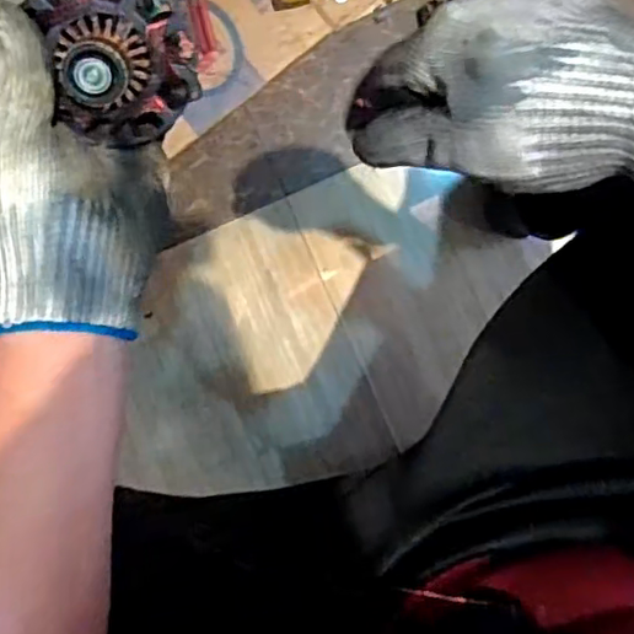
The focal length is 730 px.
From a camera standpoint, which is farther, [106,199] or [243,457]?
[243,457]

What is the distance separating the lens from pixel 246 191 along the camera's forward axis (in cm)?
80.9

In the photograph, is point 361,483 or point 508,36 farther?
point 361,483

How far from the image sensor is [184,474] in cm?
83.9

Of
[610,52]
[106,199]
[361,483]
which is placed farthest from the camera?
[361,483]

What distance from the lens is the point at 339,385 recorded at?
82.0 centimetres

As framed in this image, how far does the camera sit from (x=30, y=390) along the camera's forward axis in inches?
11.52

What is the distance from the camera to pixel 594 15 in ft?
0.830

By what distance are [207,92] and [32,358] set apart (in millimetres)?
591

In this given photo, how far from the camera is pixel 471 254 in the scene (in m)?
0.798

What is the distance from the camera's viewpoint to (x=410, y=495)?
0.473 metres

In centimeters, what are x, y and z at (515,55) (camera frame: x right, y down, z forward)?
(7.0, -9.3, 24.9)

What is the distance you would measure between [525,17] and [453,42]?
0.027 metres

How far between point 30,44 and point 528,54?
0.635 feet

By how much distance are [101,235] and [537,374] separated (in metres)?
0.278

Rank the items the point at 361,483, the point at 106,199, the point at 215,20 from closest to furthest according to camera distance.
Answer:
the point at 106,199 < the point at 361,483 < the point at 215,20

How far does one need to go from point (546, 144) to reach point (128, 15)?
0.177 metres

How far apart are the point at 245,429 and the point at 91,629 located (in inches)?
19.53

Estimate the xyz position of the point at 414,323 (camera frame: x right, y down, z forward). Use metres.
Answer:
(0.107, 0.003, 0.815)

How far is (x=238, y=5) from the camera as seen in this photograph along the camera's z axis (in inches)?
30.55

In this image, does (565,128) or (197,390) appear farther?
(197,390)

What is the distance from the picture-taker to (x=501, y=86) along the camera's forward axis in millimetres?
252

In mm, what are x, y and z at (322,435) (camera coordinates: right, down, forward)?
(5, 123, 821)
